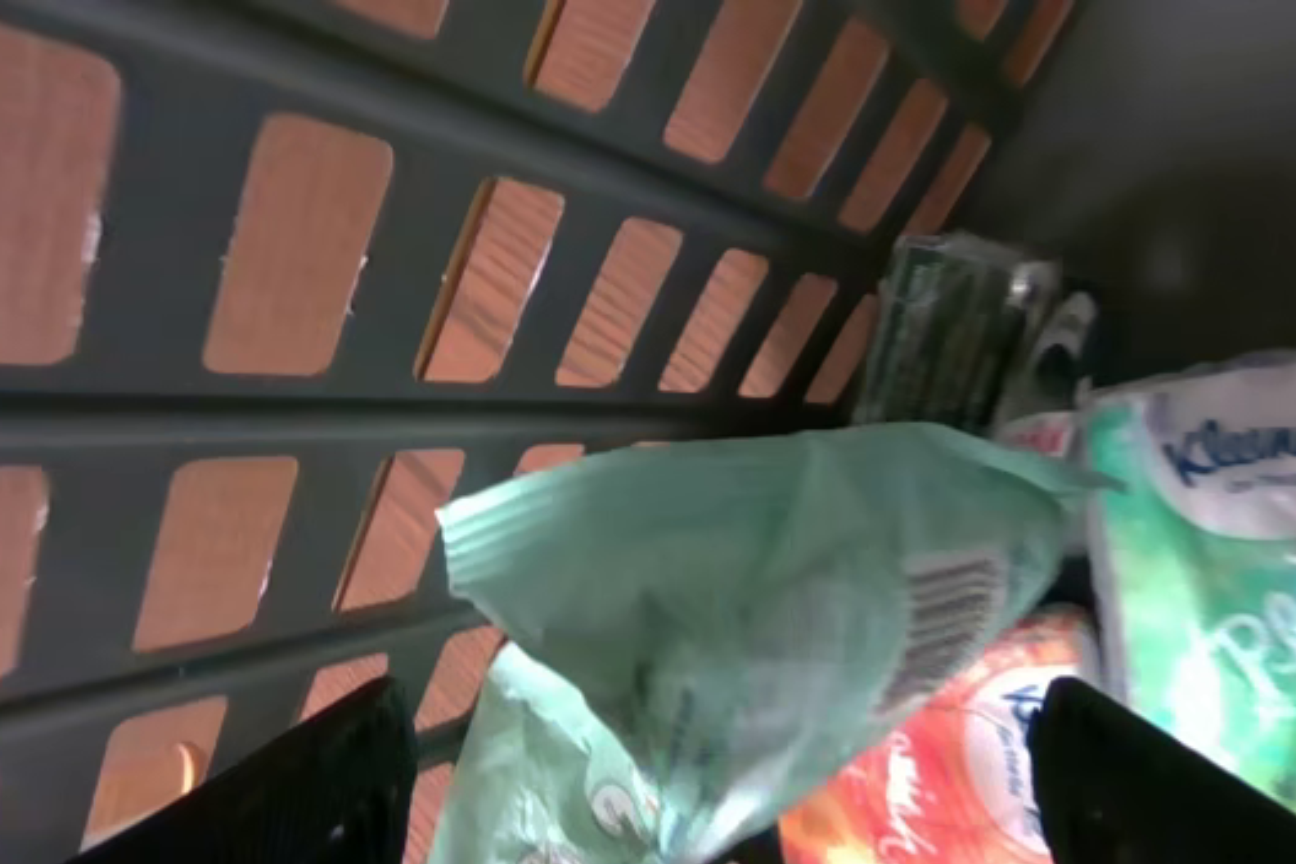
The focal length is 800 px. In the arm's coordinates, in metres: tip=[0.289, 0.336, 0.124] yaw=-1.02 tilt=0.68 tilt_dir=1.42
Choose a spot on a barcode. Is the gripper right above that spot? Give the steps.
Barcode: pixel (958, 580)
Going straight down, the gripper lands at: (707, 725)
Gap right in the image: about 0.025 m
Gap up in the image: about 0.018 m
Image right, in the arm's axes = (cos(yaw), sin(yaw)) = (cos(-1.02), sin(-1.02)) = (0.523, -0.852)
Image up, in the arm's axes = (-sin(yaw), cos(yaw)) = (0.852, 0.523)
Move = gap right * image right + gap up * image up = 0.025 * (0.523, -0.852) + 0.018 * (0.852, 0.523) = (0.028, -0.012) m
Goal = tip + move = (0.289, 0.336) + (0.028, -0.012) = (0.317, 0.324) m
Length of the move = sqrt(0.028^2 + (-0.012)^2) = 0.030 m
Lined up (within 0.02 m)? 0.030 >= 0.02, so no
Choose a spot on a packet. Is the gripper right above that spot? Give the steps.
Packet: pixel (754, 585)
Going straight down, the gripper lands at: (707, 725)
Gap right in the image: about 0.007 m
Gap up in the image: about 0.018 m
Image right, in the arm's axes = (cos(yaw), sin(yaw)) = (cos(-1.02), sin(-1.02)) = (0.523, -0.852)
Image up, in the arm's axes = (-sin(yaw), cos(yaw)) = (0.852, 0.523)
Move = gap right * image right + gap up * image up = 0.007 * (0.523, -0.852) + 0.018 * (0.852, 0.523) = (0.019, 0.003) m
Goal = tip + move = (0.289, 0.336) + (0.019, 0.003) = (0.308, 0.339) m
Length of the move = sqrt(0.019^2 + 0.003^2) = 0.019 m
Lined up (within 0.02 m)? 0.019 < 0.02, so yes
